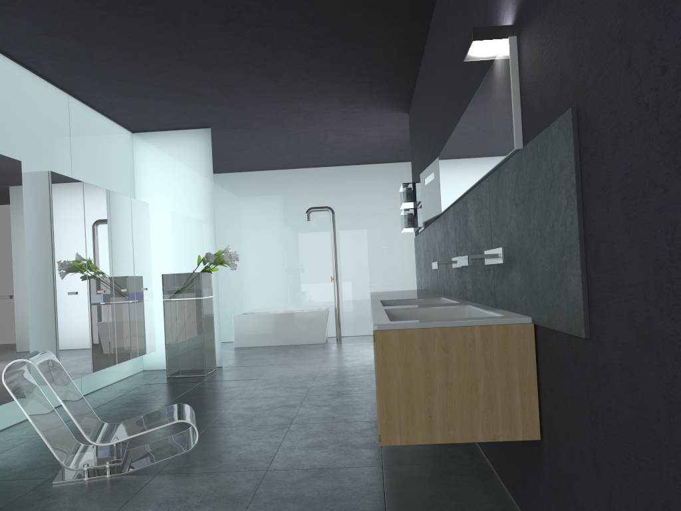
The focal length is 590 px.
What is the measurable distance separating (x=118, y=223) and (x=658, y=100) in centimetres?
725

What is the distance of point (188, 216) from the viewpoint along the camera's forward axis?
367 inches

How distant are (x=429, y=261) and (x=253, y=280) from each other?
22.5 ft

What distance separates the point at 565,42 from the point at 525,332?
1241 millimetres

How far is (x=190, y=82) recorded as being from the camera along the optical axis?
7.22 metres

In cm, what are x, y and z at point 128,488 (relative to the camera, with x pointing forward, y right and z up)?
(388, -139, -144)

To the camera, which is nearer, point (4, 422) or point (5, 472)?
point (5, 472)

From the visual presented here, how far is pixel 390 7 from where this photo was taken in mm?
5472

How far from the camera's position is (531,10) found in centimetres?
251

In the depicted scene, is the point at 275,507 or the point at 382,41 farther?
the point at 382,41

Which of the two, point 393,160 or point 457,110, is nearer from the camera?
point 457,110

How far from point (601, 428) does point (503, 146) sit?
4.98ft

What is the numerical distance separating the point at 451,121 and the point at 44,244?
428 centimetres

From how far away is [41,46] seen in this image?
19.4 feet

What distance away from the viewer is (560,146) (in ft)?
7.14

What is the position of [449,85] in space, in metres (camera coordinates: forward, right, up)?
(4.90, 0.90, 1.52)

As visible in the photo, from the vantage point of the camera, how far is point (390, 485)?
12.1 feet

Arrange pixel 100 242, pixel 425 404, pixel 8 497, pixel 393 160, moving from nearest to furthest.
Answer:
pixel 425 404 → pixel 8 497 → pixel 100 242 → pixel 393 160

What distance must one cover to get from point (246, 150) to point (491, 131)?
836 centimetres

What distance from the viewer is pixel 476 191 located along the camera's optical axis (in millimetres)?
3849

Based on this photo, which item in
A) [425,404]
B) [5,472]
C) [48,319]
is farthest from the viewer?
[48,319]

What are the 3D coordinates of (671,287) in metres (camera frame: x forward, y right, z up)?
(1.47, 0.82, -0.05)

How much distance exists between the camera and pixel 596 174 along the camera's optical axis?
1.90 metres
